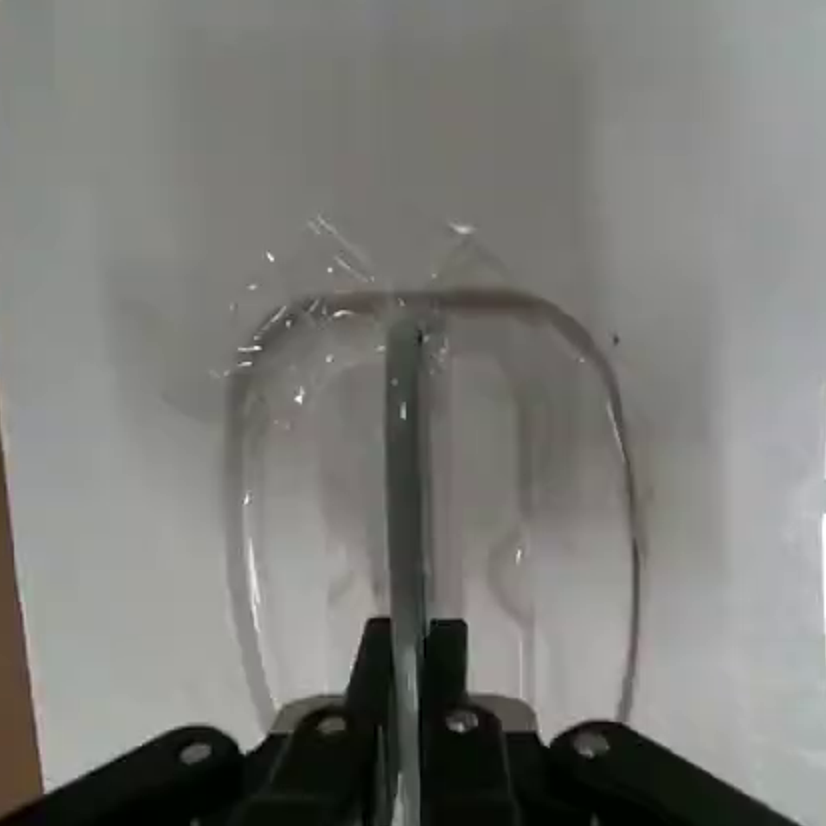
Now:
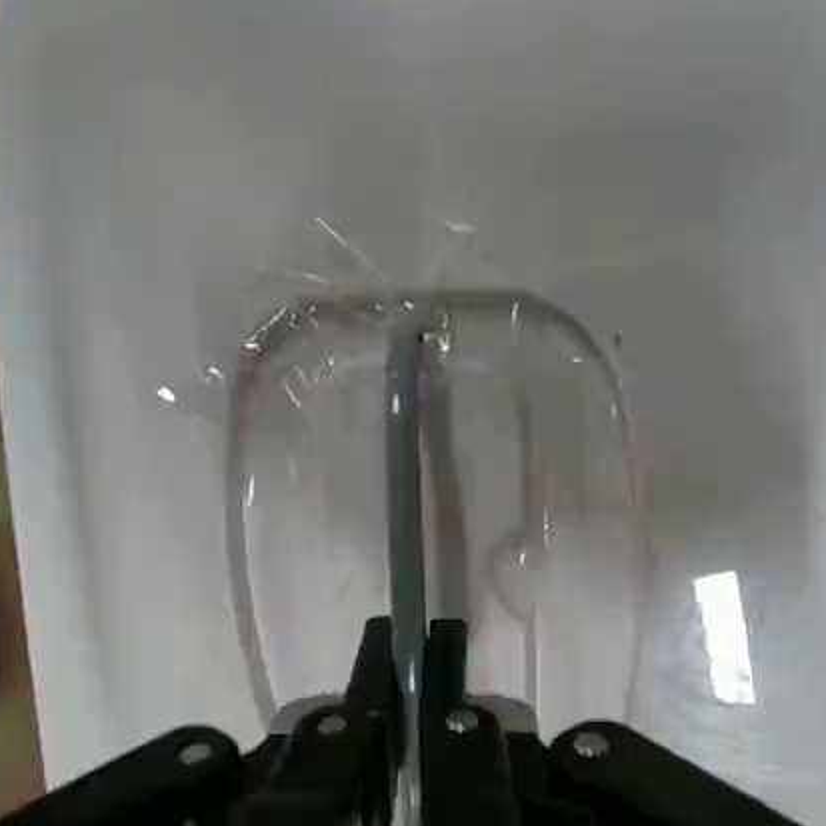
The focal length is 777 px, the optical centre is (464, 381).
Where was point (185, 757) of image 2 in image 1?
on the gripper
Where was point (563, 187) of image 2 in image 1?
[290, 66]
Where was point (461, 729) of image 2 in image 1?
on the gripper
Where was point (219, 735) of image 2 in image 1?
on the gripper
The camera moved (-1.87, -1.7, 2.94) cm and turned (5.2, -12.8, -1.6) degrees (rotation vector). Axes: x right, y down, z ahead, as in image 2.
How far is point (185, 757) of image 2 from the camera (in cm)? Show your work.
Same point in image 1: it moves with the camera, so can't triangulate
Depth ≈ 10.1 cm
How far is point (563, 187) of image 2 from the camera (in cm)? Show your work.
Same point in image 1: (290, 66)
Lens distortion: small
Without the rotation = (290, 66) rotated by (-5.2, 12.8, 1.6) degrees = (476, 150)
Parallax in x = 476 − 563 = -87 px
Pixels from centre = 476 − 464 = 12 px
Depth = (focal length × move right − pixels from centre × move ahead) ÷ parallax = (777 × (-1.87) − 12 × 2.94) ÷ (-87) = (-1452.99 − 35.28) ÷ (-87) = -1488.27 ÷ (-87) = 17.1 cm
